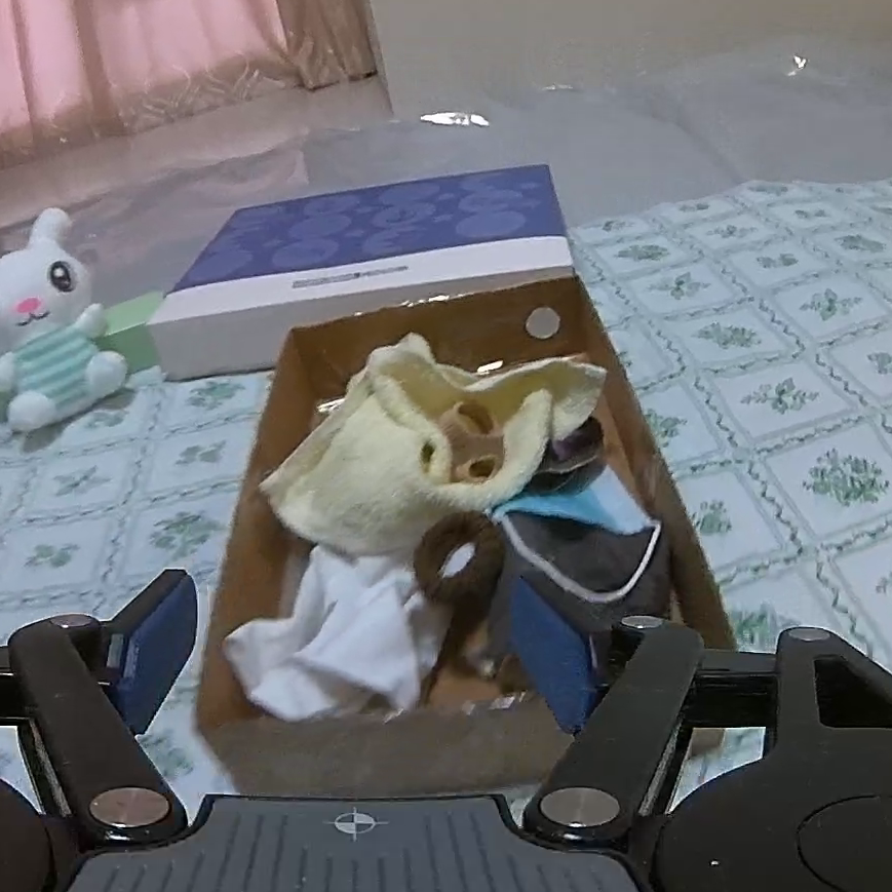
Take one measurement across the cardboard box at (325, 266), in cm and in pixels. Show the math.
Real span ≈ 38.3 cm
Opposite edges: (151, 320), (554, 196)
Span in pixels = √((554 − 151)² + (320 − 196)²) = 422 px
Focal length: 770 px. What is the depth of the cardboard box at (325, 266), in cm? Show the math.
Distance = focal length × real span ÷ span in pixels = 770 × 38.3 ÷ 422 = 69.9 cm
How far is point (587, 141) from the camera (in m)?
1.008
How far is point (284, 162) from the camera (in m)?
1.212
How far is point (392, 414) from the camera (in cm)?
41.8
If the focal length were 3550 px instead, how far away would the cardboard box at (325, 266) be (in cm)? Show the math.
Distance = focal length × real span ÷ span in pixels = 3550 × 38.3 ÷ 422 = 322.2 cm
